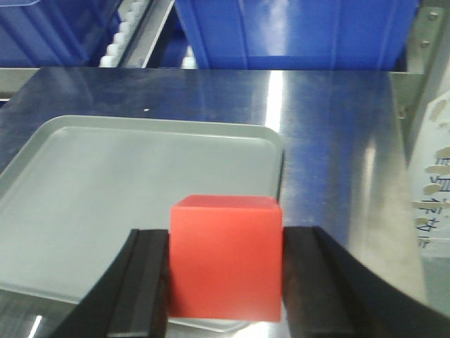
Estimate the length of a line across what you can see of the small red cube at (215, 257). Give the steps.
Actual size ≈ 3.3 cm
Endpoints: (169, 256), (281, 259)
Size in pixels = √((281 - 169)² + (259 - 256)²) = 112 px
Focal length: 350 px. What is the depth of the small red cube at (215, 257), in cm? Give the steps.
Distance from the camera = focal length · actual size / size in pixels = 350 · 3.3 / 112 = 10.3 cm
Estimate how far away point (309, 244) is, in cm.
10.6
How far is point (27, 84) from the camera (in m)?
0.628
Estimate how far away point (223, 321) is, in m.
0.309
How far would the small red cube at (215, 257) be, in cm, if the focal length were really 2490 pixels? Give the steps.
Distance from the camera = focal length · actual size / size in pixels = 2490 · 3.3 / 112 = 73.4 cm
